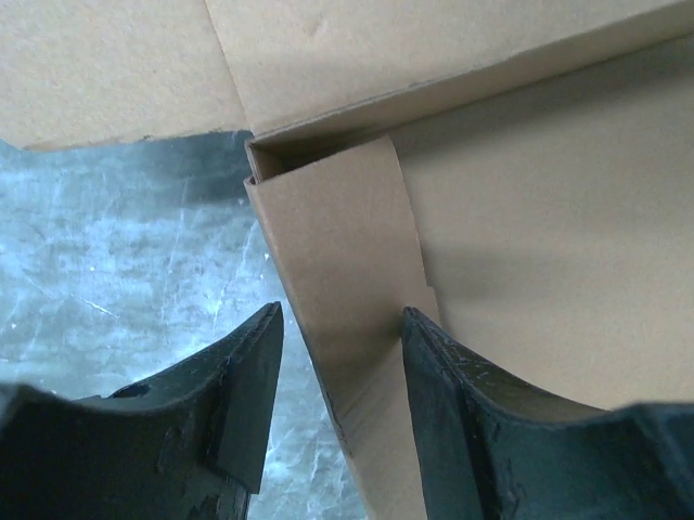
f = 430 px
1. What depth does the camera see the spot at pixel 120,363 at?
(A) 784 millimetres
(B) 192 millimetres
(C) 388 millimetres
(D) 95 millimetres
B
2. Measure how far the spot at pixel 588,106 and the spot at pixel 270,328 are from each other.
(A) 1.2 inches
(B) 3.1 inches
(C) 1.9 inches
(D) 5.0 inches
D
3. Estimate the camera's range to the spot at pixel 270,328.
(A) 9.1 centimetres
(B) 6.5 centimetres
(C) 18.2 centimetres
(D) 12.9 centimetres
D
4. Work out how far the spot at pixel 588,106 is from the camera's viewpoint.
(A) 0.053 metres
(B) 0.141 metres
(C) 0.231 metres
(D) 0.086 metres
B
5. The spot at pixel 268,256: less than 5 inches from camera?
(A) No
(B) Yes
A
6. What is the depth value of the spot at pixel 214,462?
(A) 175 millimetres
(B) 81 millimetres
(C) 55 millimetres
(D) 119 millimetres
B
